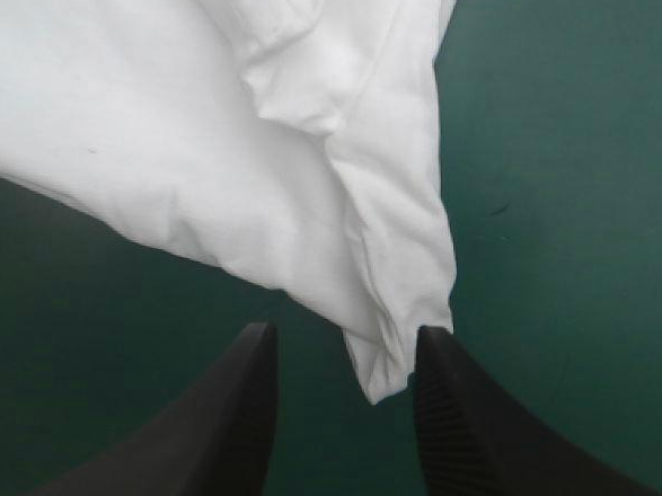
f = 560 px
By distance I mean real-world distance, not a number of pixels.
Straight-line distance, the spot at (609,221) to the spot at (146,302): 18.3 cm.
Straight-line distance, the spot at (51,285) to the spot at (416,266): 15.4 cm.
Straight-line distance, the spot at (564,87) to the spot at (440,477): 15.2 cm.
